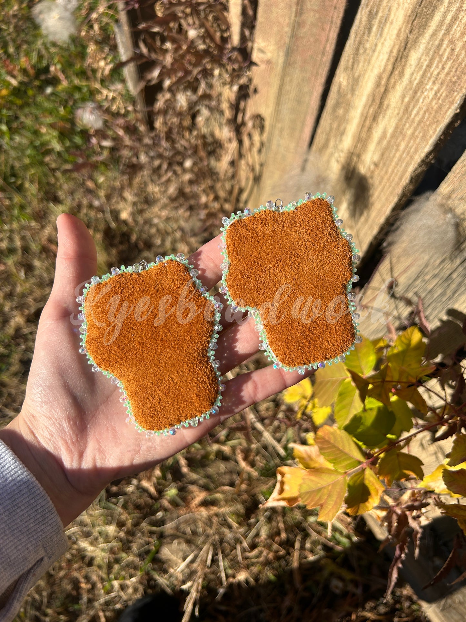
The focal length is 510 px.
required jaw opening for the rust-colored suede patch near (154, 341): 2.2 inches
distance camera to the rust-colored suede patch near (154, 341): 9.0 inches
